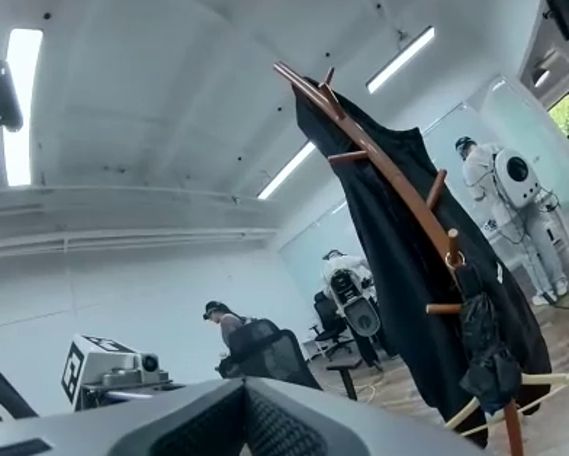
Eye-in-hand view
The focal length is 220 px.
pixel <405, 262> camera distance (m)	0.49
pixel <427, 177> distance to camera (m)	0.48
range to pixel <142, 124> (m)	2.38
pixel <251, 95> / pixel <83, 169> distance (m)	2.47
pixel <251, 95> depth (m)	2.92
pixel <302, 334> z distance from camera (m)	3.96
